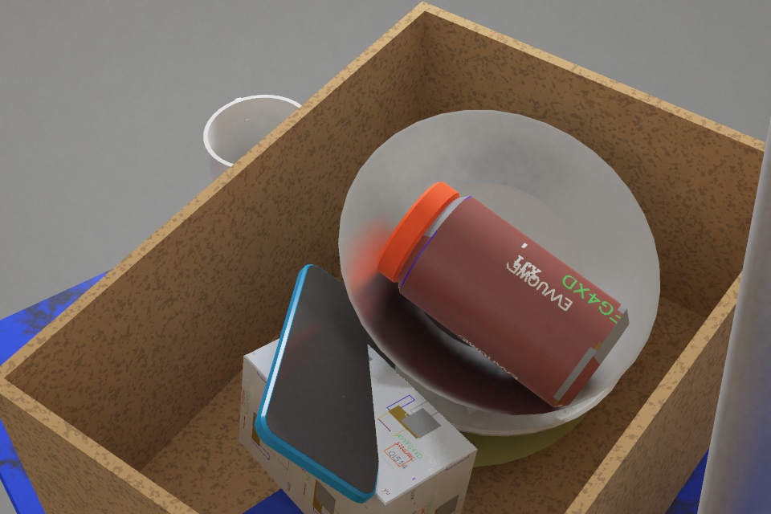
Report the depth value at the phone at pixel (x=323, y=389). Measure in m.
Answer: about 0.673 meters
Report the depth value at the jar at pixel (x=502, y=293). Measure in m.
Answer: about 0.677 meters
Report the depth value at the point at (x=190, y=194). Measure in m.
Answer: about 2.038 meters
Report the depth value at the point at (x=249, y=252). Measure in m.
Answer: about 0.810 meters
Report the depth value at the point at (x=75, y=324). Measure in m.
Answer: about 0.693 meters
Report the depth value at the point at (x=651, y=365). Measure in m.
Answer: about 0.856 meters
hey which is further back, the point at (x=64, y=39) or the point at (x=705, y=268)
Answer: the point at (x=64, y=39)
